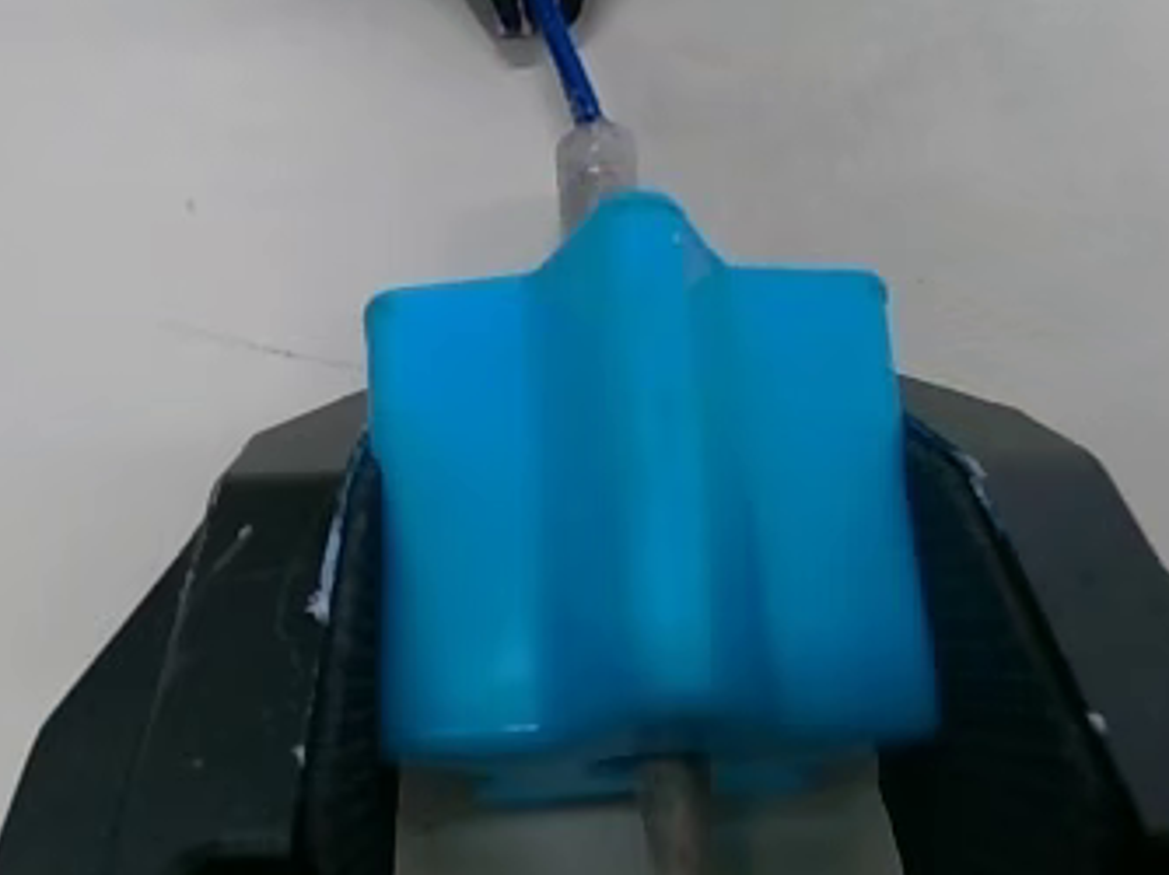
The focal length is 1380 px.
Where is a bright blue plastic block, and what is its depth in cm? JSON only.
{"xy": [638, 439], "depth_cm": 7.3}
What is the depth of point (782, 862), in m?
0.088
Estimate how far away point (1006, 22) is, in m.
0.119
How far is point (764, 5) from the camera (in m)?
0.121
